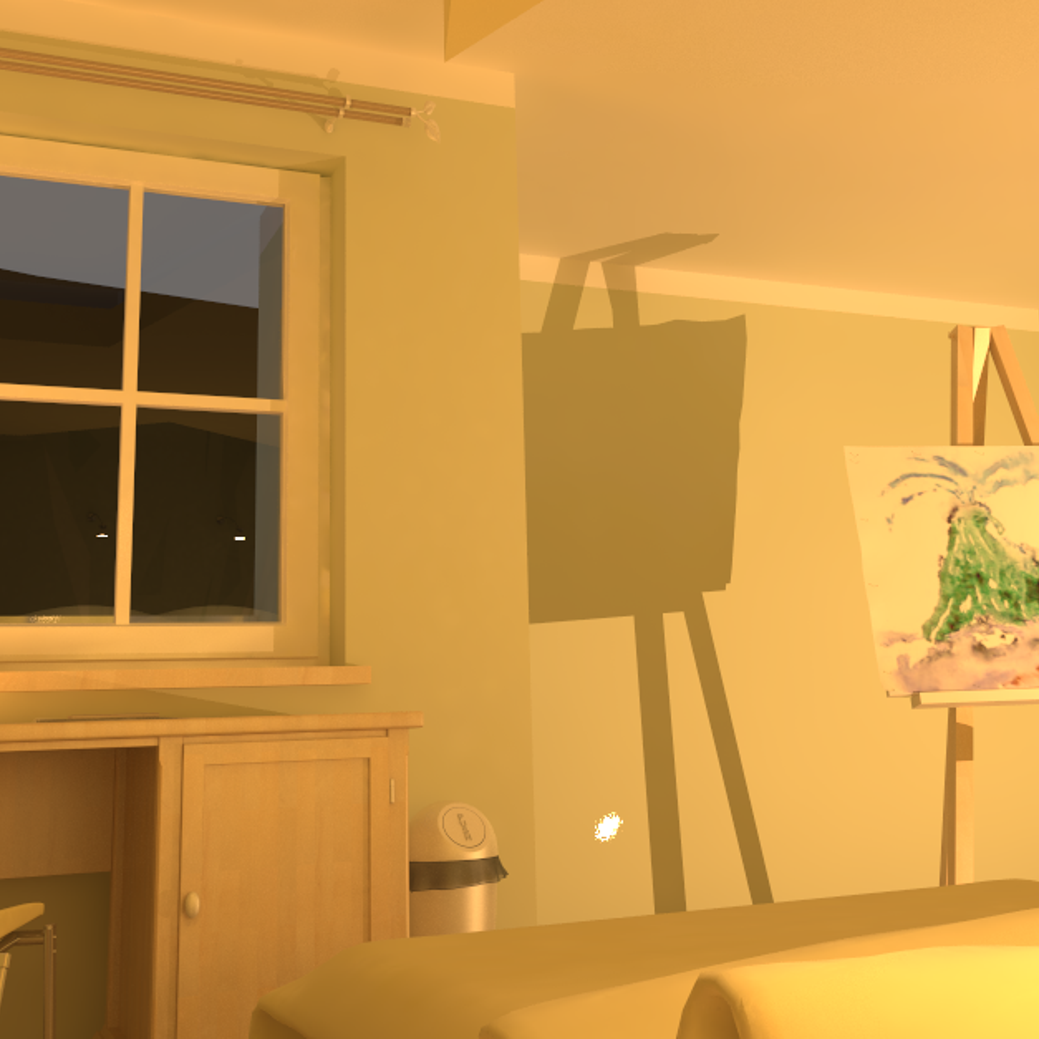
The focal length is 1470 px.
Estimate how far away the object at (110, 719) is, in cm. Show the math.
Edges: (37, 720), (183, 718)
Physical size ≈ 27.9 cm
Size in pixels = √((183 − 37)² + (720 − 718)²) = 146 px
Distance = focal length × physical size ÷ size in pixels = 1470 × 27.9 ÷ 146 = 280.9 cm
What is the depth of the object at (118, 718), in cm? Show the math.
Edges: (60, 719), (152, 715)
Physical size ≈ 17.1 cm
Size in pixels = √((152 − 60)² + (719 − 715)²) = 92 px
Distance = focal length × physical size ÷ size in pixels = 1470 × 17.1 ÷ 92 = 273.2 cm
